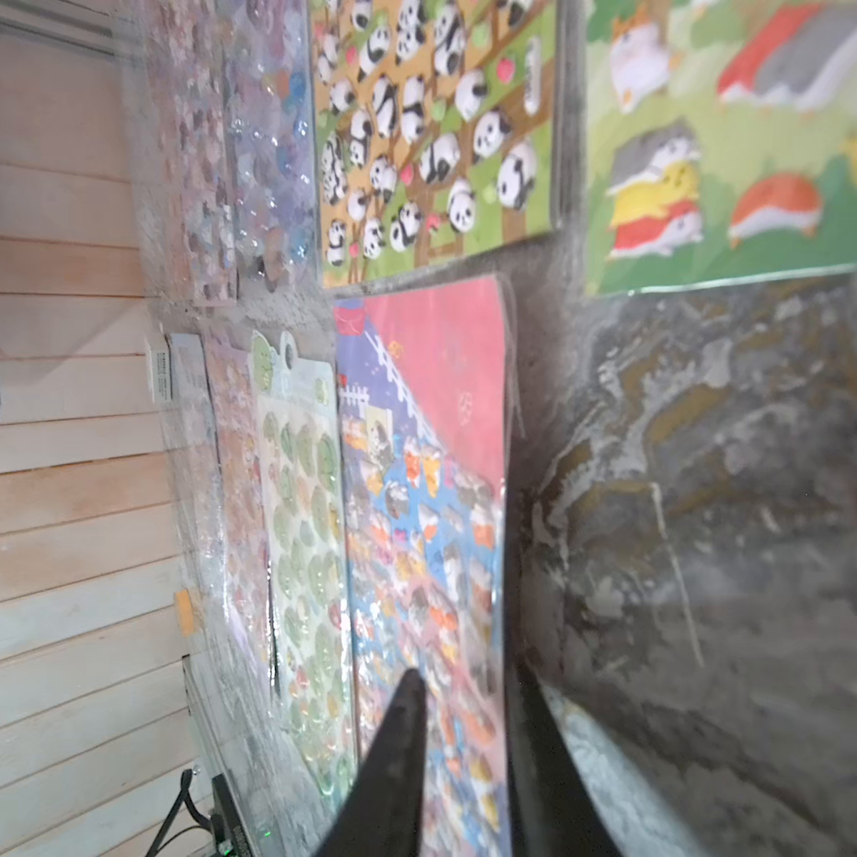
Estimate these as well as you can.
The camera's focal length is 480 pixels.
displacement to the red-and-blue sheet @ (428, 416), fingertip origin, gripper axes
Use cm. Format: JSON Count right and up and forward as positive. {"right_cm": -1.1, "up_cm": 3.6, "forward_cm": 4.5}
